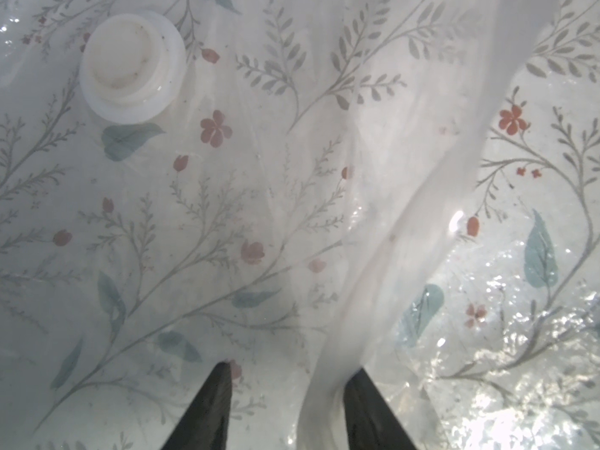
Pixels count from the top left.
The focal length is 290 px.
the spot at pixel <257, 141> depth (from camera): 14cm
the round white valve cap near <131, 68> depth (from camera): 14cm
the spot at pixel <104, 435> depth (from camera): 13cm
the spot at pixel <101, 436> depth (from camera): 13cm
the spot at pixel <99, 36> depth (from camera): 13cm
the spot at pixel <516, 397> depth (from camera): 13cm
